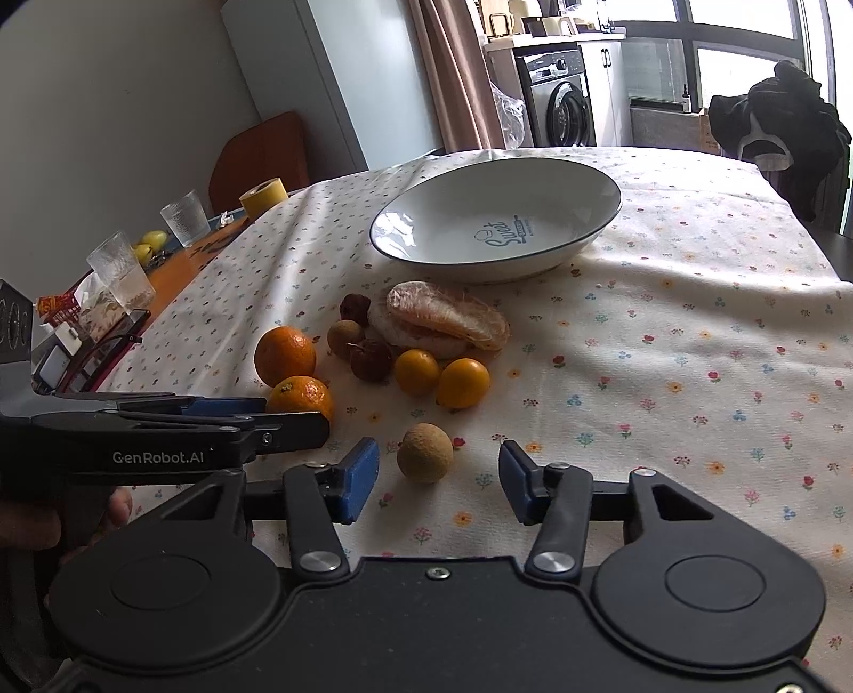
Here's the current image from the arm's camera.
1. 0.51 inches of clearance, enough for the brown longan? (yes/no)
no
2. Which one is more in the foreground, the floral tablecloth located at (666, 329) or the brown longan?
the brown longan
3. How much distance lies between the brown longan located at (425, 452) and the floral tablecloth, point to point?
~6.1 inches
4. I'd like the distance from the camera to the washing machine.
~60.2 inches
